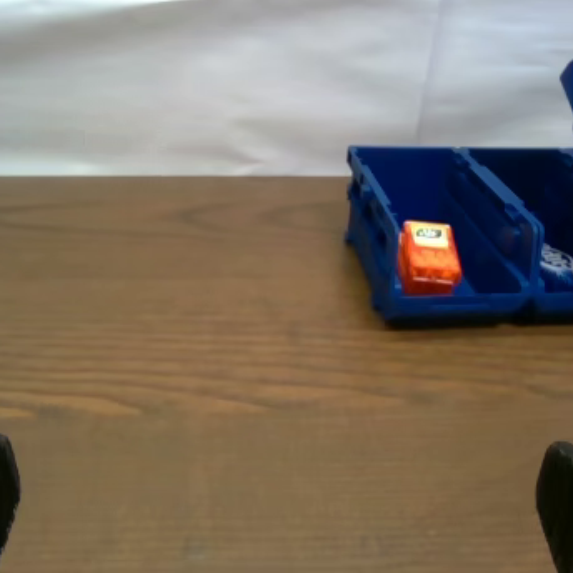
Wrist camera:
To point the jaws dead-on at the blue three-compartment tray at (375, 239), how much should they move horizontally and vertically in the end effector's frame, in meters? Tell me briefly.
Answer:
It's 0.061 meters to the right and 0.082 meters down.
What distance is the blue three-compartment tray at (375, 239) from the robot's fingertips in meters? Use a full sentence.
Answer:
The fingertips are 0.323 meters from the blue three-compartment tray at (375, 239).
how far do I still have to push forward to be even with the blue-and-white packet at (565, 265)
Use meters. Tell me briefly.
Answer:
The blue-and-white packet at (565, 265): 0.323 meters.
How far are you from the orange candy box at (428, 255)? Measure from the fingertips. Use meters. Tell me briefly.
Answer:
approx 0.315 meters
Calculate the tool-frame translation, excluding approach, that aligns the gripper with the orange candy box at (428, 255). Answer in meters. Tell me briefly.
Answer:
Move 0.097 meters to the right and 0.086 meters down.
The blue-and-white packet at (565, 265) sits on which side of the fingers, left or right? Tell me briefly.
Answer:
Right, as far as I can tell.
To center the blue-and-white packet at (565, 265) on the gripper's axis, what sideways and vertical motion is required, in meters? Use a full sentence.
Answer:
The gripper should go 0.214 meters to the right and 0.108 meters down.
